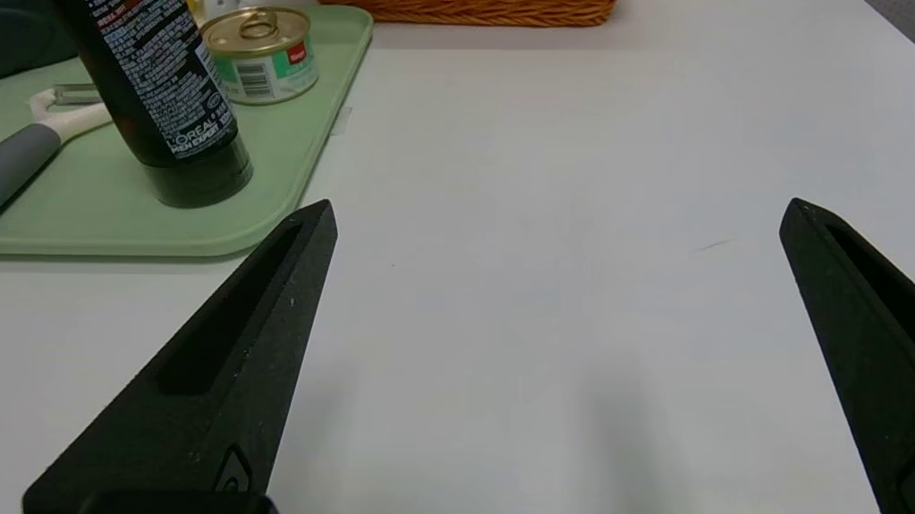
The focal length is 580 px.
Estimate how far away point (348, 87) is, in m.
0.367
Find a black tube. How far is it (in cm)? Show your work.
Pixel: (148, 52)
Endpoints: (90, 74), (192, 18)
Size in the image = sqrt((192 - 90)^2 + (74 - 18)^2) = 116 px
Real size ≈ 4.5 cm
Depth = focal length * real size / size in the image = 580 * 4.5 / 116 = 22.5 cm
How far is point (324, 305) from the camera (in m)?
0.233
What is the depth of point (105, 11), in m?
0.212
